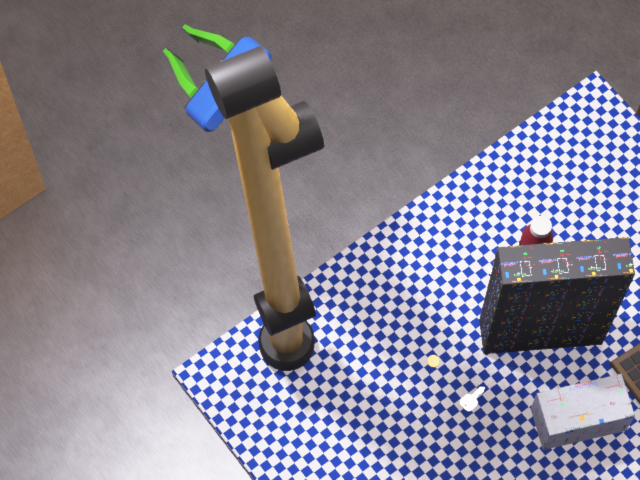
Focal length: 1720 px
distance from camera to the spot at x=538, y=341 = 2.56 meters.
true distance the key at x=471, y=399 to the box at x=554, y=294 = 0.27 meters.
lens-to-box at x=554, y=294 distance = 2.37 meters.
d(the spot at x=276, y=347, the spot at x=508, y=331) = 0.34 meters.
the spot at x=508, y=331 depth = 2.50 meters.
